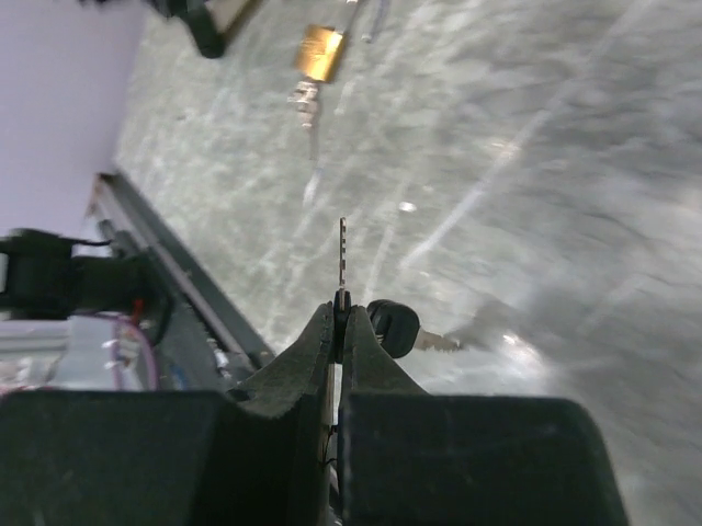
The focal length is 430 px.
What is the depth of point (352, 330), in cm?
11.6
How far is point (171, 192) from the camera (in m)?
0.477
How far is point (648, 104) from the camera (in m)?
0.155
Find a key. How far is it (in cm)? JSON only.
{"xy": [398, 329], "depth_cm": 16.3}
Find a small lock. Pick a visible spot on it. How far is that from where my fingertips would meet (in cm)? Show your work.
Where the fingertips would meet: pixel (343, 314), depth ≈ 14.9 cm
Small lock: pixel (323, 44), depth ≈ 28.6 cm
Forward = object depth - fingertip depth = 28.6 - 14.9 = 13.7 cm
Right of the fingertips ≈ -1.9 cm
Down from the fingertips ≈ -16.3 cm
Distance = sqrt(forward^2 + right^2 + down^2) = sqrt(13.7^2 + (-1.9)^2 + (-16.3)^2) = 21.4 cm
